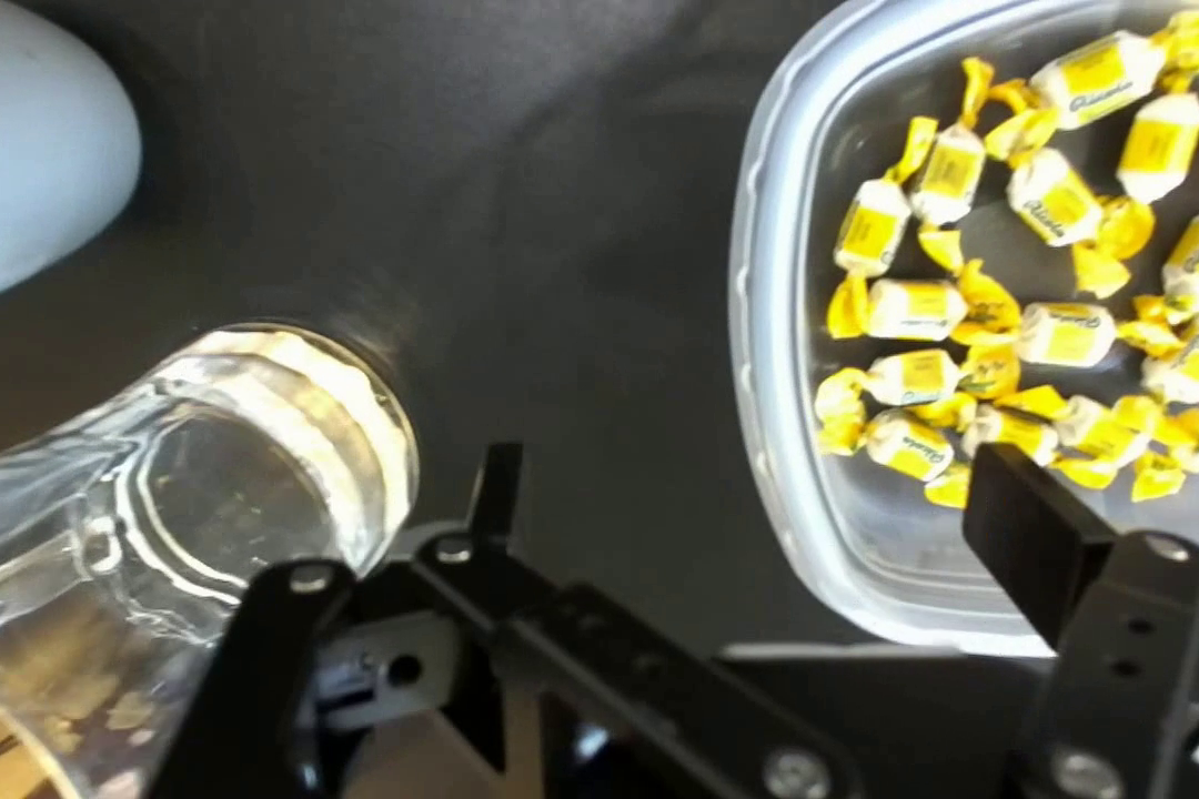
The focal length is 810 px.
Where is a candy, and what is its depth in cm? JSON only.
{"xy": [1096, 79], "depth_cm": 19.9}
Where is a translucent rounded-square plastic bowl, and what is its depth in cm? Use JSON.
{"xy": [868, 73], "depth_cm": 17.6}
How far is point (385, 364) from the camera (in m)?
0.262
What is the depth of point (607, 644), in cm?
8.9
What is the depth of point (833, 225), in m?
0.225
